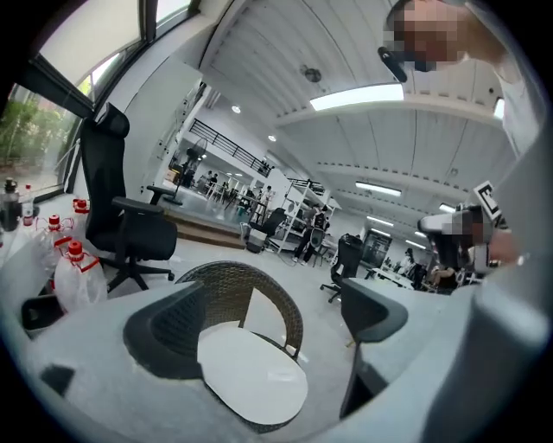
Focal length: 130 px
Of the pair point (295, 268) and point (194, 264), the one farther out is point (295, 268).
Between point (305, 241) and point (225, 235), the lens is nearest to point (225, 235).
Relative to the camera, point (327, 197) sits at a depth of 15.3 feet.
Point (259, 241) is at a depth of 8.4 feet.
A straight line from point (225, 235) to point (194, 264) would be 3.7 feet long.
The distance of point (295, 268) from point (259, 241) is about 3.2 feet.
Along the camera's viewing axis, point (182, 240) is 5.4 feet out.
Taking depth into account, point (327, 197) and point (305, 241) are 7.9 feet apart.
